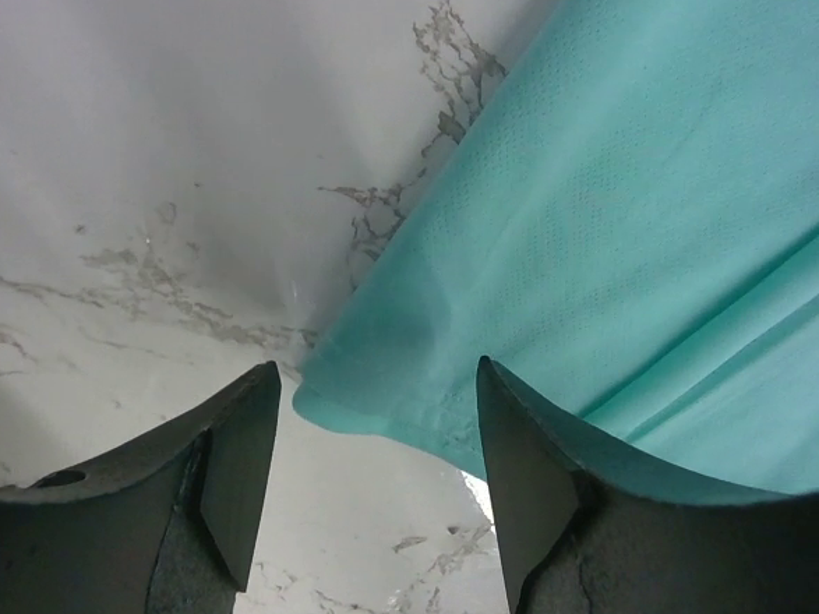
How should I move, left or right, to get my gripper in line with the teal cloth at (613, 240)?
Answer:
right
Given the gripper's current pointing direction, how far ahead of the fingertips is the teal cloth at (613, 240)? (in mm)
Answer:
36
